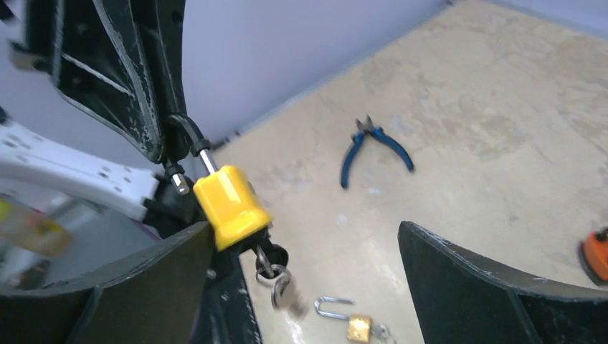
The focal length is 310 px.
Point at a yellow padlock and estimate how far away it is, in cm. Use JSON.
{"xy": [237, 214], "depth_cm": 13.5}
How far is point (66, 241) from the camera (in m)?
0.69
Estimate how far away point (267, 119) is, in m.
0.71
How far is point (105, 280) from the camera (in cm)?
7.4
